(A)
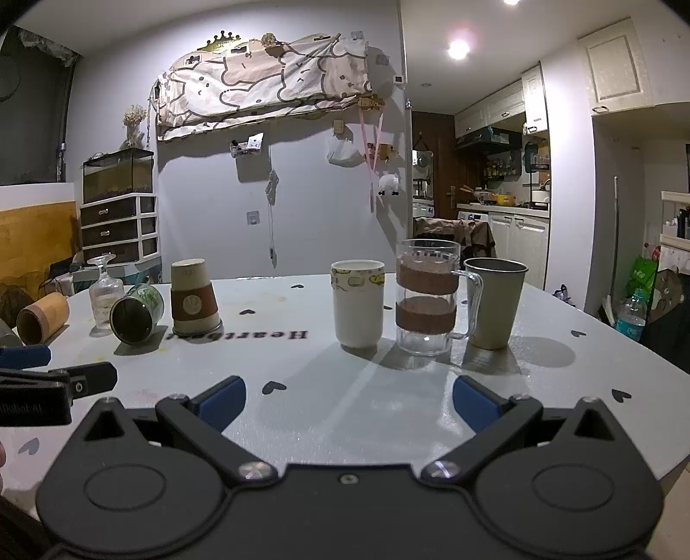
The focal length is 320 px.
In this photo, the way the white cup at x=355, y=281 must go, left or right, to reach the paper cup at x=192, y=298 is left.
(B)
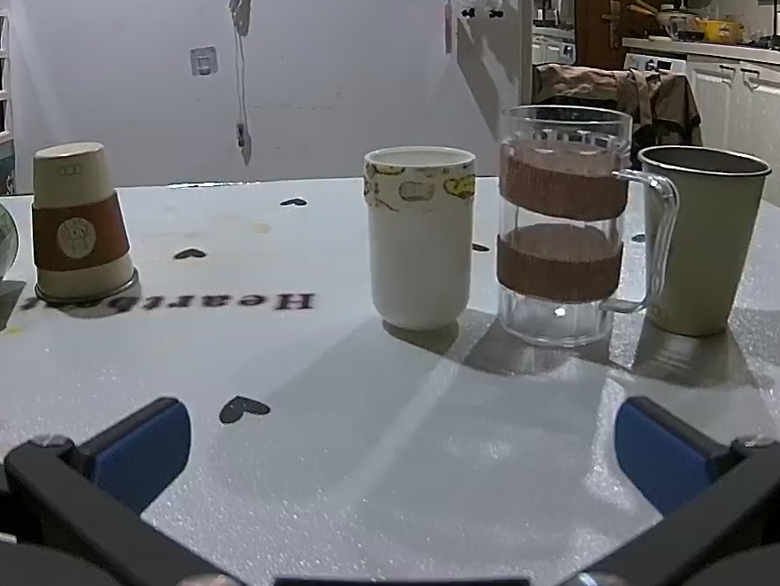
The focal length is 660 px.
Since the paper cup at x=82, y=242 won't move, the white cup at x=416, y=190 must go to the left in the image to meet it.
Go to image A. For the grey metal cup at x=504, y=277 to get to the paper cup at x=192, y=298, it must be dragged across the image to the left.
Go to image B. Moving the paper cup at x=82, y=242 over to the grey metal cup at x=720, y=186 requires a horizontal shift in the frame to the right.
